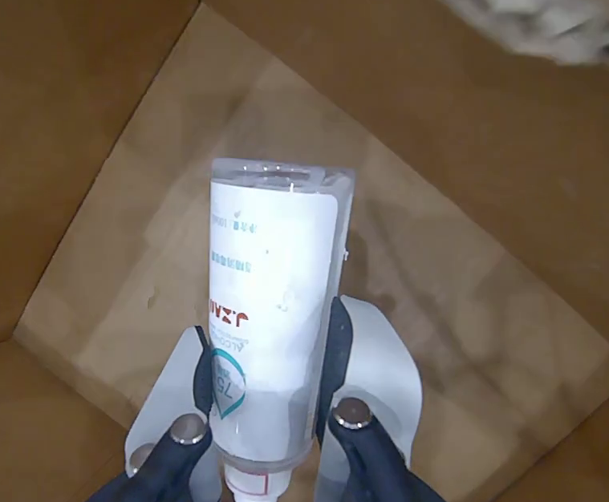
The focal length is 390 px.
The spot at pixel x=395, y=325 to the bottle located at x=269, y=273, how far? About 12.4 cm, straight-line.
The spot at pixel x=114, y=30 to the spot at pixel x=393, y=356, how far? About 15.6 cm, straight-line.
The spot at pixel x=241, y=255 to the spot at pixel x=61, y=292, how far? About 17.4 cm, straight-line.
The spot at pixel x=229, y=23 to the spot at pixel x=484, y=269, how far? About 16.9 cm, straight-line.
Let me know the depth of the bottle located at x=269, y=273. About 9.4 cm from the camera.
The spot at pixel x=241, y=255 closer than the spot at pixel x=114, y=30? Yes.
